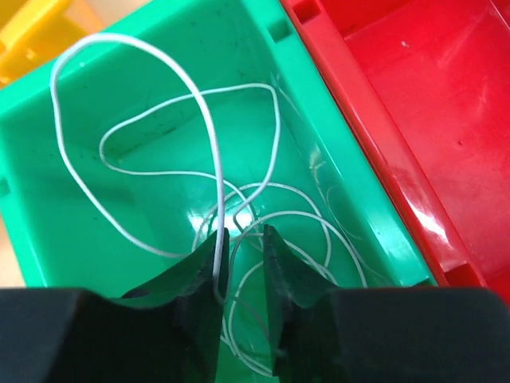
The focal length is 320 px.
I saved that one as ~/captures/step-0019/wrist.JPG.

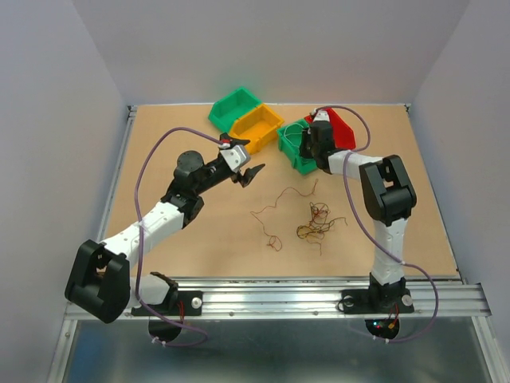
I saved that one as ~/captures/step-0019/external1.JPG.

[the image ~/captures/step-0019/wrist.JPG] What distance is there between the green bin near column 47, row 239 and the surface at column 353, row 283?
Estimated: 5.3 in.
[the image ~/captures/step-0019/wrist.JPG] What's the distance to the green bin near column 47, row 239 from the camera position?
4.4 in from the camera.
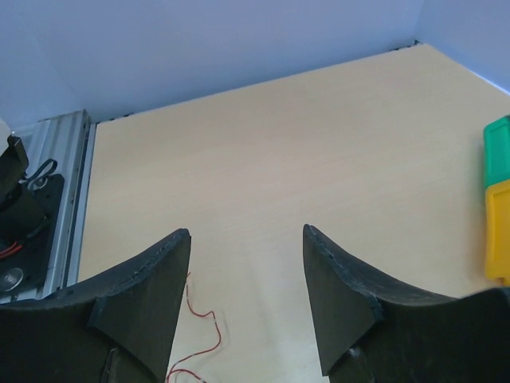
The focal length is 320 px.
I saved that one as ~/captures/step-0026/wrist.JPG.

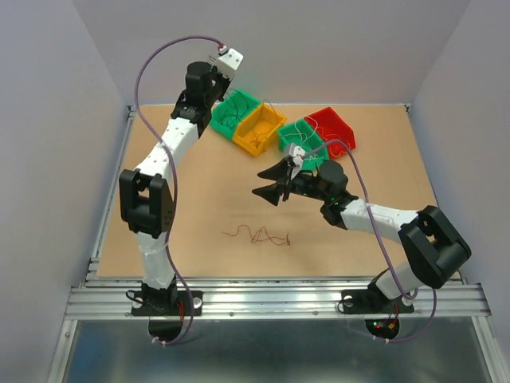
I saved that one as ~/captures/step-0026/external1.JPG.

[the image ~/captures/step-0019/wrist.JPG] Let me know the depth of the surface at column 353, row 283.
Approximately 6.3 in.
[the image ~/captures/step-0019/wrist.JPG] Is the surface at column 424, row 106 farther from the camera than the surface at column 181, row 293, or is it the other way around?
It's the surface at column 424, row 106.
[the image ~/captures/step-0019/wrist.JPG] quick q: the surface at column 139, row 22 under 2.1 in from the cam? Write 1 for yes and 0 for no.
0
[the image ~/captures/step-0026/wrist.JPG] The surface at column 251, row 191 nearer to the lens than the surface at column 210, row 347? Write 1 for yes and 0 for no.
0
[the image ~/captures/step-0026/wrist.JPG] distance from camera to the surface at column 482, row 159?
I'd estimate 17.0 in.
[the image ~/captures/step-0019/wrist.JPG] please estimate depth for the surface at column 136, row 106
Somewhere near 5.6 in.
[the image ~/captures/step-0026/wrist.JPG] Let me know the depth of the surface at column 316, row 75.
Its depth is about 24.9 in.
